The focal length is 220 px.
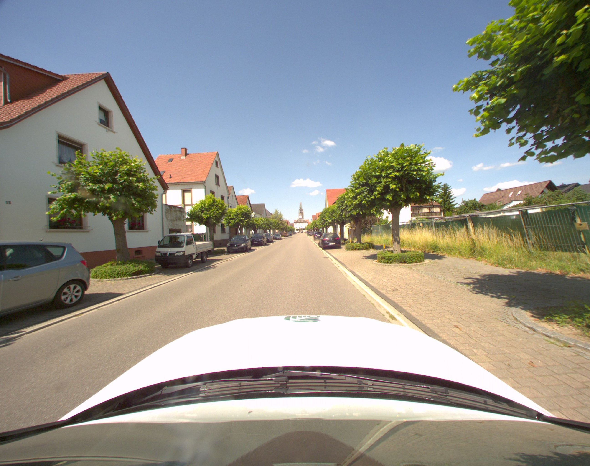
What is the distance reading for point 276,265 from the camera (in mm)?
10500

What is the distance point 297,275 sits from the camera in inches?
314

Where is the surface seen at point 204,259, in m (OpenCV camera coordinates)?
(-5.55, 1.61, 12.93)

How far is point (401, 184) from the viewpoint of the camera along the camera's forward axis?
890 cm

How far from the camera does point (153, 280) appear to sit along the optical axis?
8.25 metres

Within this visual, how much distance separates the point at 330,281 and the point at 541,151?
524 centimetres

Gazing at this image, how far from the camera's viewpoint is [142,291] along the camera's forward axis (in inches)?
263

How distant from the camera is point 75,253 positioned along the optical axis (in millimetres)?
5506

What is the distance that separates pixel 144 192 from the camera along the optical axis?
8.67m

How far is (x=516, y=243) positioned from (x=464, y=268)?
2.75 m

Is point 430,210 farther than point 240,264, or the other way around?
point 430,210

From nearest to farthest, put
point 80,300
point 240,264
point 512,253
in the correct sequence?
point 80,300
point 512,253
point 240,264

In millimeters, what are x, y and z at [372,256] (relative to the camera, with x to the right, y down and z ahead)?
(4187, 1374, 12635)

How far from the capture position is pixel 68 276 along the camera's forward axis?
5.17 metres

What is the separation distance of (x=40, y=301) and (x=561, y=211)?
46.6 metres

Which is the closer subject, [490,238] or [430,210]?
[490,238]

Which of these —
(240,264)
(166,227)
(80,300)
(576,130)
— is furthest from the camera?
(166,227)

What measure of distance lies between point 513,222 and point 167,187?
2056 cm

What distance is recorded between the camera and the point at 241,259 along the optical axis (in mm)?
14416

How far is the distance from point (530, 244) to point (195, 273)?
13.1 meters

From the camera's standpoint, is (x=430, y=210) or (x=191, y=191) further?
(x=430, y=210)

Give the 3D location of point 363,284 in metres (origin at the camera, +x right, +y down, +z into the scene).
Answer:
(1.85, 1.50, 6.35)

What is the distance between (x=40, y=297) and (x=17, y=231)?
6382 millimetres
